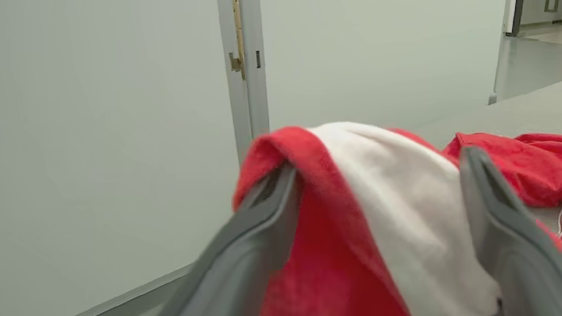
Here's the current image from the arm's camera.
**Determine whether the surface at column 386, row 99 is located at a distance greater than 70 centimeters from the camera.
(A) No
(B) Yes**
(B)

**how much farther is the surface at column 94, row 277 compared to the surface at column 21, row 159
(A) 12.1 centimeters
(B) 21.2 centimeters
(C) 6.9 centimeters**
(A)

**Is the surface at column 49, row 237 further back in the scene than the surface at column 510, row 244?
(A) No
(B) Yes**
(B)

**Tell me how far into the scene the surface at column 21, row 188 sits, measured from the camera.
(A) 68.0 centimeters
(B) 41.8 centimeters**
(A)

